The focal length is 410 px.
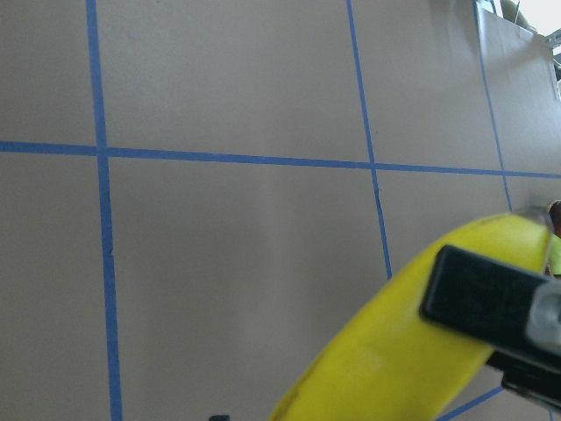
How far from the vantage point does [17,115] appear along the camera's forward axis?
0.375 meters

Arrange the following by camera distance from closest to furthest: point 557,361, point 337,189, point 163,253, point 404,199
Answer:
1. point 557,361
2. point 163,253
3. point 337,189
4. point 404,199

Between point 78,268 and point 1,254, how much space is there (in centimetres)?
6.2

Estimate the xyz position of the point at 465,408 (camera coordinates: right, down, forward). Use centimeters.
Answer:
(29.9, 31.7, 65.7)

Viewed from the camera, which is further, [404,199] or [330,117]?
[404,199]

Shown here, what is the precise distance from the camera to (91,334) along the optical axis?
1.237ft

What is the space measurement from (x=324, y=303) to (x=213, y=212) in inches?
7.57

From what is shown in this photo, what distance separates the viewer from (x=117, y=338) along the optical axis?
1.278 feet

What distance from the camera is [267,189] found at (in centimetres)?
51.6

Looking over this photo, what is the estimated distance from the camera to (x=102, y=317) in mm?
385

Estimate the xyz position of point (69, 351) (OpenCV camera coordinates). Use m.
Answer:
(-0.190, 0.125, 0.365)

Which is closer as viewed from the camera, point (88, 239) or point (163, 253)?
point (88, 239)

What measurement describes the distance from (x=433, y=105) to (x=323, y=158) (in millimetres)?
309

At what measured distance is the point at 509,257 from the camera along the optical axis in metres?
0.135

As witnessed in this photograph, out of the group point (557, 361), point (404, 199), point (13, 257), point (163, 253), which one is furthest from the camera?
point (404, 199)

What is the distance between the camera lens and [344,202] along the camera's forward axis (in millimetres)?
587

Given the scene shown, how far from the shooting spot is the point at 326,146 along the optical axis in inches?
23.03

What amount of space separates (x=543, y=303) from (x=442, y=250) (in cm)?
3.0

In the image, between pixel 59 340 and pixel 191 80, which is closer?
pixel 59 340

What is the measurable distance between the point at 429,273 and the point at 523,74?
109.4 centimetres

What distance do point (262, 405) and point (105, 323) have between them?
0.653 ft

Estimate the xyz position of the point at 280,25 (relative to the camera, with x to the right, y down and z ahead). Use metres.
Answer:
(-0.001, -0.263, 0.575)

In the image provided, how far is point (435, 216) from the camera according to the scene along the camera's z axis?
701 mm
